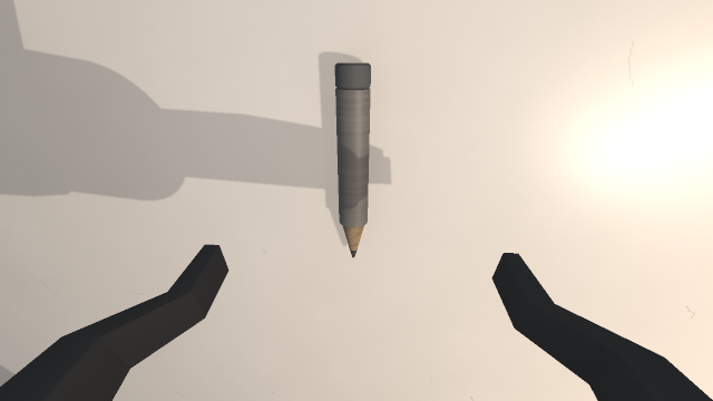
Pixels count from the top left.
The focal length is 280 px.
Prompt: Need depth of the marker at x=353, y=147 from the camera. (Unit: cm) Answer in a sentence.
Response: The camera depth at the marker at x=353, y=147 is 12.8 centimetres.

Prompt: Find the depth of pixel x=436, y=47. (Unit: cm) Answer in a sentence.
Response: In this image, the depth of pixel x=436, y=47 is roughly 12.0 centimetres.

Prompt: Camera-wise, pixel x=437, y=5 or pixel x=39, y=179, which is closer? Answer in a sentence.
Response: Between pixel x=39, y=179 and pixel x=437, y=5, the nearer to the camera turns out to be pixel x=437, y=5.

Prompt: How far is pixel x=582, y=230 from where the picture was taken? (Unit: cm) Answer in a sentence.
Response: The photo places pixel x=582, y=230 at a depth of 14.7 centimetres.

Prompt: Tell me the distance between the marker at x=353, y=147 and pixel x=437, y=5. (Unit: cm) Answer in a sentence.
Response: Measured point to point, the marker at x=353, y=147 and pixel x=437, y=5 are 6.5 centimetres apart.

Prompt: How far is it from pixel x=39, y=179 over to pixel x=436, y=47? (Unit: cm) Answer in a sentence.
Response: The Euclidean distance from pixel x=39, y=179 to pixel x=436, y=47 measures 24.6 centimetres.

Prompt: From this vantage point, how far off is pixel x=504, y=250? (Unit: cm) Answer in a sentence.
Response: In camera coordinates, pixel x=504, y=250 has a depth of 15.8 centimetres.

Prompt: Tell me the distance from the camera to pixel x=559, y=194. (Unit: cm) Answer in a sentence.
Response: From the viewpoint of this photo, pixel x=559, y=194 is 14.0 centimetres away.

